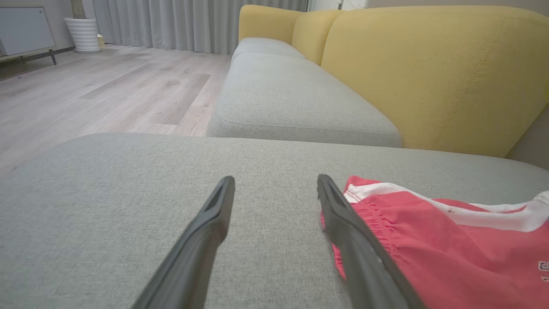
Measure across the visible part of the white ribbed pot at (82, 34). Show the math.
Physical span: about 28.5 cm
Endpoints: (71, 36), (97, 32)
Apparent span = sqrt((97 - 71)^2 + (36 - 32)^2) = 26 px
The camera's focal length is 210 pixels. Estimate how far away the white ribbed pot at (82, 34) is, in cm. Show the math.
Distance = focal length * physical span / apparent span = 210 * 28.5 / 26 = 230.2 cm
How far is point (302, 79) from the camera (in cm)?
82.3
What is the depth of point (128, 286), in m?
0.155
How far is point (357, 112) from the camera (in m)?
0.620
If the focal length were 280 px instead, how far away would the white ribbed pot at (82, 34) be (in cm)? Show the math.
Distance = focal length * physical span / apparent span = 280 * 28.5 / 26 = 306.9 cm
